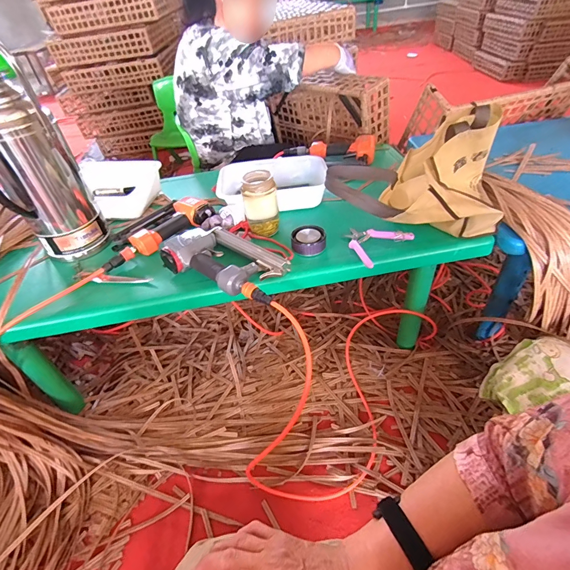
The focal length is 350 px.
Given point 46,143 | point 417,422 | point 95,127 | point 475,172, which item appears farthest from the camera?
point 95,127

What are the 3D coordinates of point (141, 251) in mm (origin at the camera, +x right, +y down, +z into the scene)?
(-316, -73, 761)

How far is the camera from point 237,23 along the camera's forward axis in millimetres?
1147

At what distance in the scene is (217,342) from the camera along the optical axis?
1.14 metres

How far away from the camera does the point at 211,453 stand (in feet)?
2.89

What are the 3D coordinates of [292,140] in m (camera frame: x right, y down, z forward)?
(0.036, -0.665, 1.586)

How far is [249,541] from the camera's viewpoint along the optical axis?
13.98 inches

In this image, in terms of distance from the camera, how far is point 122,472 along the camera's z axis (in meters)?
0.85

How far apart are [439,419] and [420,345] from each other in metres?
0.21

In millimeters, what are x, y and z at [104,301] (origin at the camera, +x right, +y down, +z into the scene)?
(-371, 33, 710)

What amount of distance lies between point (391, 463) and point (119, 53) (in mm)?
2496

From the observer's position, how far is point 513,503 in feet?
1.04

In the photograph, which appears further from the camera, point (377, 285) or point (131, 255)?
point (377, 285)

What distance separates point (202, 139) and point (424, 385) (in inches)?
44.64

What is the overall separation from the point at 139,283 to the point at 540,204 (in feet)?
2.85

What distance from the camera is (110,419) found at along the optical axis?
0.93m

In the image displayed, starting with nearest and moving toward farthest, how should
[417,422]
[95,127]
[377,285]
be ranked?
[417,422] < [377,285] < [95,127]

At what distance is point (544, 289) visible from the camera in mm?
728

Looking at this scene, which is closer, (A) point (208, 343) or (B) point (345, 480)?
(B) point (345, 480)

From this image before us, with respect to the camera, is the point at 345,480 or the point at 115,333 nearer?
the point at 345,480

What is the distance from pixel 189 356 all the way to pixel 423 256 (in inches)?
29.71

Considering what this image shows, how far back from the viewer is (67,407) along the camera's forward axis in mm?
909

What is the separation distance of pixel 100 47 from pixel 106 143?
1.826 feet
